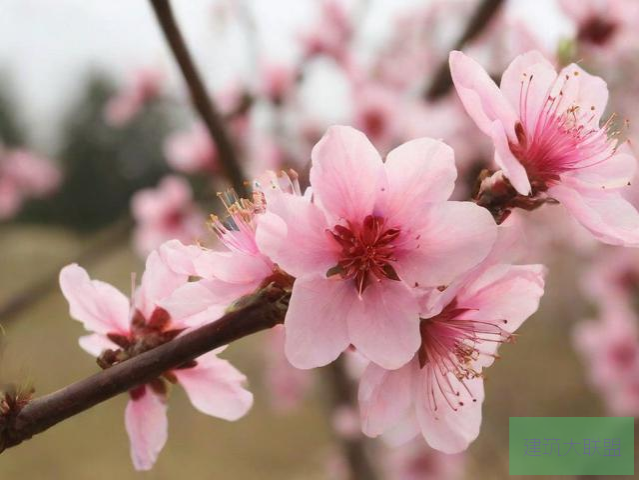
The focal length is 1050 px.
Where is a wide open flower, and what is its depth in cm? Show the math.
Position in the image: (368, 246)
Edges: (299, 366), (432, 140)
Apparent size = sqrt((432 - 299)^2 + (366 - 140)^2) = 262 px
True size ≈ 3.8 cm
Distance = focal length * true size / apparent size = 1050 * 3.8 / 262 = 15.2 cm
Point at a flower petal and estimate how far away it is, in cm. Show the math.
Position in the image: (448, 244)
Edges: (404, 280), (487, 211)
Apparent size = sqrt((487 - 404)^2 + (280 - 211)^2) = 108 px
True size ≈ 1.5 cm
Distance = focal length * true size / apparent size = 1050 * 1.5 / 108 = 14.6 cm
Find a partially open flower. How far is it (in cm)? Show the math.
Position in the image: (142, 337)
Edges: (76, 265), (226, 419)
Apparent size = sqrt((226 - 76)^2 + (419 - 265)^2) = 215 px
True size ≈ 3.5 cm
Distance = focal length * true size / apparent size = 1050 * 3.5 / 215 = 17.1 cm
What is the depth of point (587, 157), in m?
0.17
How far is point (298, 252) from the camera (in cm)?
15.0
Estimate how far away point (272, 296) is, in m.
0.15
